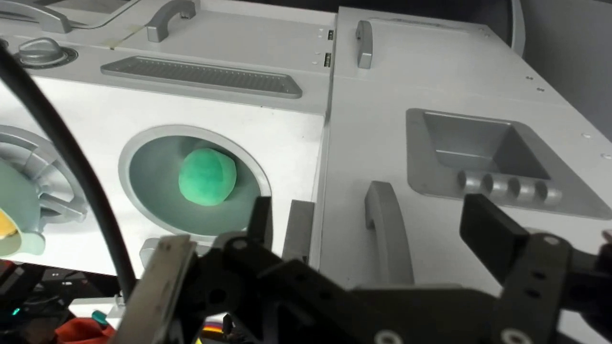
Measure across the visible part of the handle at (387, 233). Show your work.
Real size ≈ 1.5 cm
Opposite edges: (376, 236), (405, 229)
Apparent size = √((405 − 376)² + (236 − 229)²) = 30 px
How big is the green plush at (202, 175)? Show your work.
Real size ≈ 6.1 cm
Opposite edges: (181, 166), (233, 188)
Apparent size = √((233 − 181)² + (188 − 166)²) = 56 px
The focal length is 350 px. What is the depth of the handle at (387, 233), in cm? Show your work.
Depth = focal length × real size ÷ apparent size = 350 × 1.5 ÷ 30 = 17.5 cm
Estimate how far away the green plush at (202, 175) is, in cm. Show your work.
Depth = focal length × real size ÷ apparent size = 350 × 6.1 ÷ 56 = 38.1 cm
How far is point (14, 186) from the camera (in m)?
0.328
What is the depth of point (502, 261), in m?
0.126
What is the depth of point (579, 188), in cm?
25.4
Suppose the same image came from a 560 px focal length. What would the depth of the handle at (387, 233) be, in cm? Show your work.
Depth = focal length × real size ÷ apparent size = 560 × 1.5 ÷ 30 = 28.0 cm
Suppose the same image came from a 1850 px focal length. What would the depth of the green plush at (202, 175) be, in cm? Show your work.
Depth = focal length × real size ÷ apparent size = 1850 × 6.1 ÷ 56 = 201.5 cm
